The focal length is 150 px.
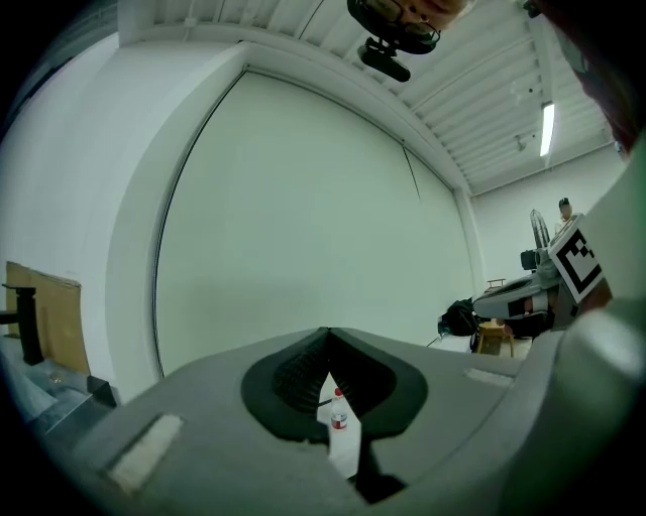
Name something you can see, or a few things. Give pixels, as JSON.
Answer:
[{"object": "red-cap bottle", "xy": [337, 412]}]

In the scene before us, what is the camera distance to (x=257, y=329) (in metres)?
0.467

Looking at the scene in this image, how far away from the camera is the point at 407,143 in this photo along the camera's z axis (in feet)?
4.593

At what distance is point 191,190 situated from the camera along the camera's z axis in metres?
0.427

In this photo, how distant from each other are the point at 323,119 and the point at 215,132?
703 millimetres

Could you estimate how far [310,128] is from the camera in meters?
0.756

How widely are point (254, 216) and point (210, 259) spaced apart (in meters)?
0.221

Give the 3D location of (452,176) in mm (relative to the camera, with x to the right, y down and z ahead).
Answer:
(2100, -1279, 1860)

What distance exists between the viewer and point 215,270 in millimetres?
438

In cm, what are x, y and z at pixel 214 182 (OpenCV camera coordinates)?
(-41.2, -27.6, 47.3)

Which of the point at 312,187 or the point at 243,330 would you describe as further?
the point at 312,187

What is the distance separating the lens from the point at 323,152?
76.0 centimetres

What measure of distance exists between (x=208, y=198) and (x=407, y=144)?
2002 millimetres

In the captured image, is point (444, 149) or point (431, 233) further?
point (444, 149)

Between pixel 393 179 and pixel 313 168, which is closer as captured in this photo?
pixel 313 168

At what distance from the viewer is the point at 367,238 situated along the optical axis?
0.787m

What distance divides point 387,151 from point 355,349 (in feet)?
5.044

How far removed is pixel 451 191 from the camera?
2091mm
